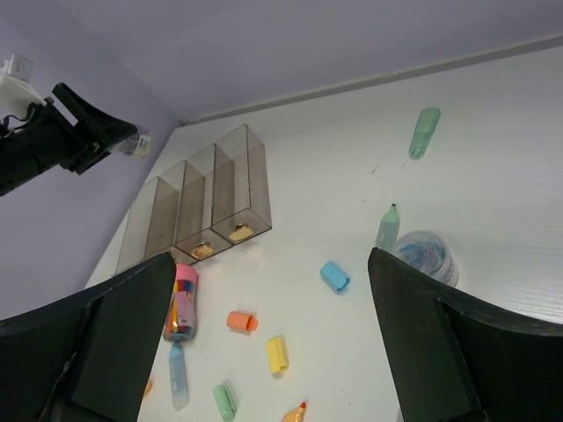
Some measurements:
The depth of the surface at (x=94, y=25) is 80.0 cm.
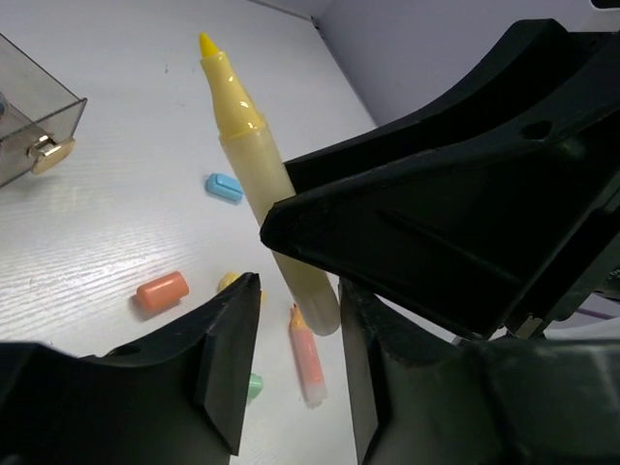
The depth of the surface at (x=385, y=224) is 10.9 cm.
